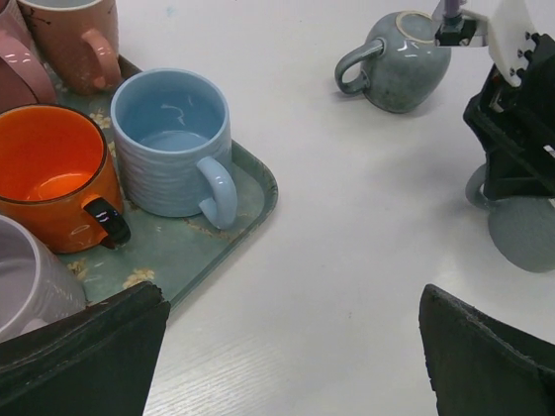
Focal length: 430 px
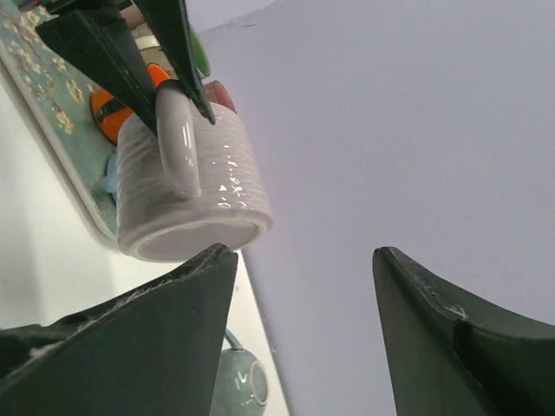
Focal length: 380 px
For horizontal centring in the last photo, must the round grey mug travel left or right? right
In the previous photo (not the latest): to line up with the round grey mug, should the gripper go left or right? right
